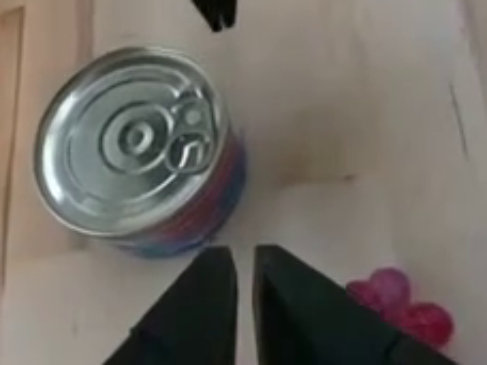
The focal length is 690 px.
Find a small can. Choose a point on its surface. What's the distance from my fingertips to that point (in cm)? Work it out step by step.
Where the fingertips would meet: at (245, 270), depth: about 11.0 cm
Small can: at (139, 154), depth: about 27.8 cm
Forward = object depth - fingertip depth = 27.8 - 11.0 = 16.8 cm
Right of the fingertips: about -2.7 cm
Down from the fingertips: about -1.7 cm
Total distance = sqrt(forward^2 + right^2 + down^2) = sqrt(16.8^2 + (-2.7)^2 + (-1.7)^2) = 17.1 cm
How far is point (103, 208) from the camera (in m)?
0.273
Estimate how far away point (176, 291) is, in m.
0.087
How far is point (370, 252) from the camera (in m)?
0.269
